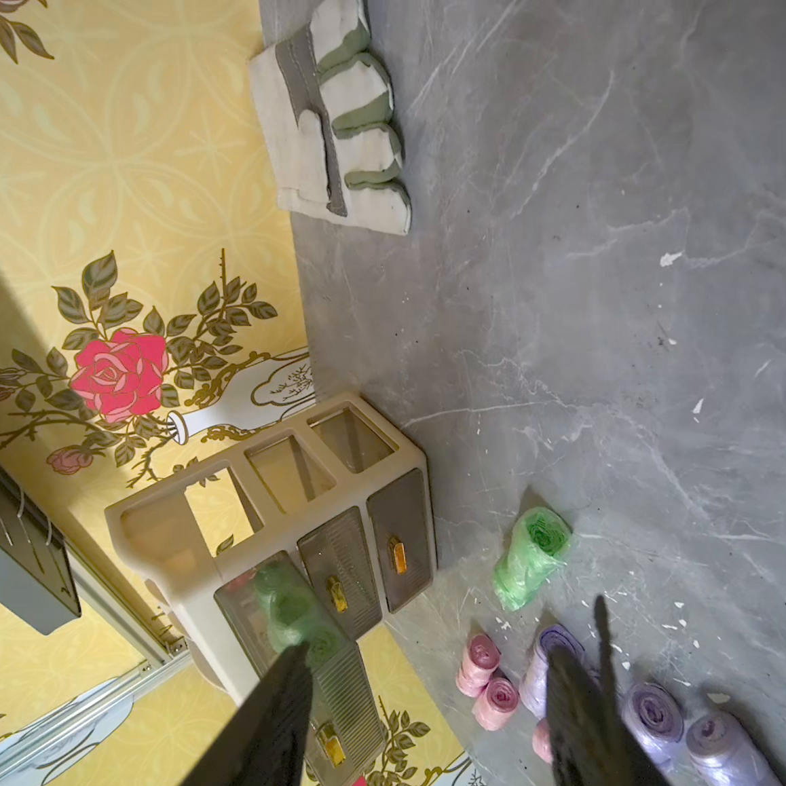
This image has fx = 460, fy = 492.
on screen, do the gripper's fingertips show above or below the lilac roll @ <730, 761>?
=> above
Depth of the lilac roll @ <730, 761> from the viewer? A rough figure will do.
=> 26 centimeters
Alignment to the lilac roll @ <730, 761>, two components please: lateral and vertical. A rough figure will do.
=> 17 centimeters right and 19 centimeters down
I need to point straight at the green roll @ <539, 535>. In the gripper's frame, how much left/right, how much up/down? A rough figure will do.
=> 9 centimeters right and 14 centimeters down
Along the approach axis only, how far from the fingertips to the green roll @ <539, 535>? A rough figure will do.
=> 20 centimeters
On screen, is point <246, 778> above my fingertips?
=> no
